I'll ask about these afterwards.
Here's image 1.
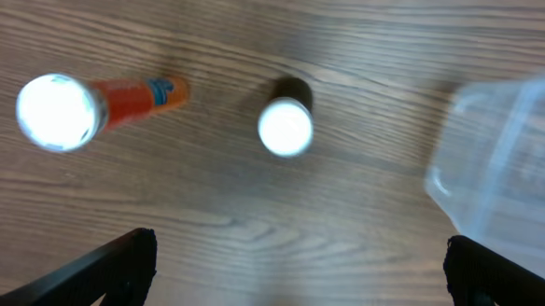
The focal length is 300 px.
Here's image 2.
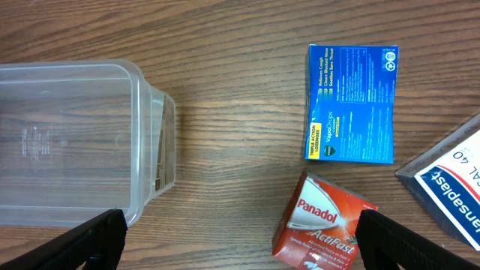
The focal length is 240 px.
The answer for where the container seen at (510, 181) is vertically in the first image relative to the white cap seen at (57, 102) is down.
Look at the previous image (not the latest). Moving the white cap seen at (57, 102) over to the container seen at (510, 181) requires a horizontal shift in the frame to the right.
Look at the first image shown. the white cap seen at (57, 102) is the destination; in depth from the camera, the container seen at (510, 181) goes closer
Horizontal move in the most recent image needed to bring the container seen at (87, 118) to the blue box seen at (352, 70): right.
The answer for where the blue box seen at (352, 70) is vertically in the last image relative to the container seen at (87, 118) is up.
